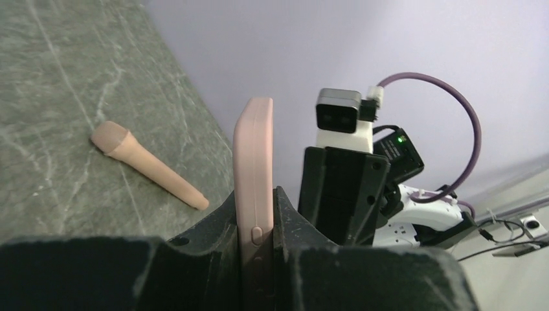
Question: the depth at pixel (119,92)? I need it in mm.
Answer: about 514mm

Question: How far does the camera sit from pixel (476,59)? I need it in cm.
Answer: about 72.1cm

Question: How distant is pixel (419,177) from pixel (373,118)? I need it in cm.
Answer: about 67.8cm

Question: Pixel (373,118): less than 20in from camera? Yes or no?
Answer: yes

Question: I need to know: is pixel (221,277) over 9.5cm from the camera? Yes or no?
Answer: no

